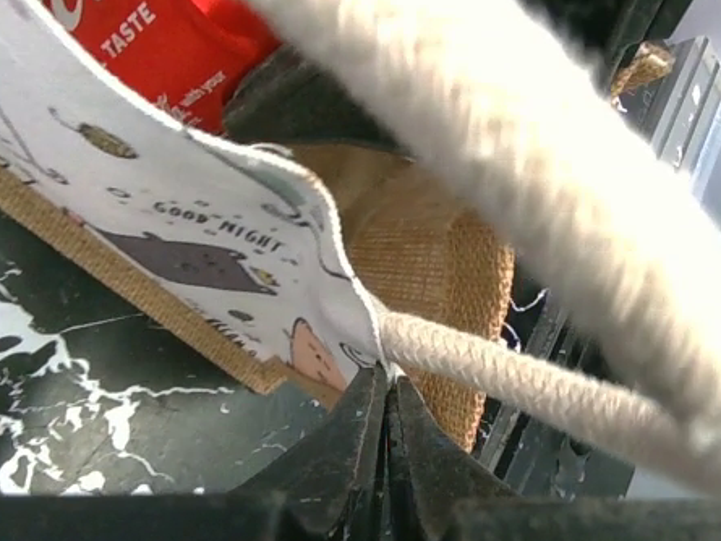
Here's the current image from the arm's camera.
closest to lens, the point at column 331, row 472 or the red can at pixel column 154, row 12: The point at column 331, row 472.
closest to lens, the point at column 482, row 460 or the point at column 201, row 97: The point at column 201, row 97.
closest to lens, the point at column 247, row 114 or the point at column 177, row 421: The point at column 247, row 114.
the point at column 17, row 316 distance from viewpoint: 23cm.
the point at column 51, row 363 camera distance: 23cm.
